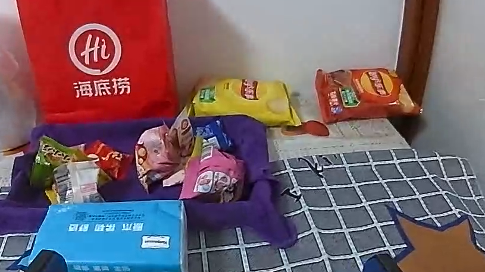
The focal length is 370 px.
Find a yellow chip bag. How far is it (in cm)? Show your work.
Pixel: (265, 101)
Endpoints: (194, 97), (290, 105)
Apparent size = sqrt((290 - 194)**2 + (105 - 97)**2) = 96 px
Actual size ~ 16.3 cm
Distance = focal length * actual size / apparent size = 370 * 16.3 / 96 = 62.8 cm
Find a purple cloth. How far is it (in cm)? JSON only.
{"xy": [17, 214], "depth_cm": 40.1}
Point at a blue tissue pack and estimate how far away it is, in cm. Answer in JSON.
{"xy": [113, 246], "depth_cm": 33.3}
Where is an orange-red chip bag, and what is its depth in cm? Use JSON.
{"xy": [364, 93], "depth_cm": 62.5}
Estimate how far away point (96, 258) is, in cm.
32.4
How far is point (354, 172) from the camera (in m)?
0.495
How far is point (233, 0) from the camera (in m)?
0.610
